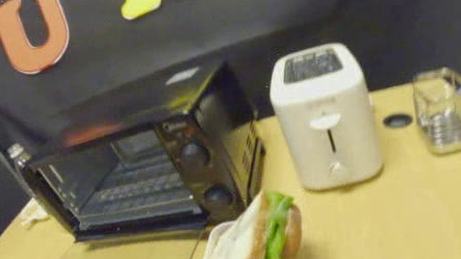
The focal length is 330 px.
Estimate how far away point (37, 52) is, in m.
0.845
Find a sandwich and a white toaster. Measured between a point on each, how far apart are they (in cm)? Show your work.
Sandwich: at (256, 249), depth ~ 25.0 cm
White toaster: at (316, 93), depth ~ 40.4 cm
Offset across the image ~ 18.5 cm
Depth offset = 40.4 - 25.0 = 15.4 cm
Distance = sqrt(offset across the image**2 + depth offset**2) = sqrt(18.5**2 + 15.4**2) = 24.1 cm
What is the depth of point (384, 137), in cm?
54.2
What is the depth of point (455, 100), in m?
0.387
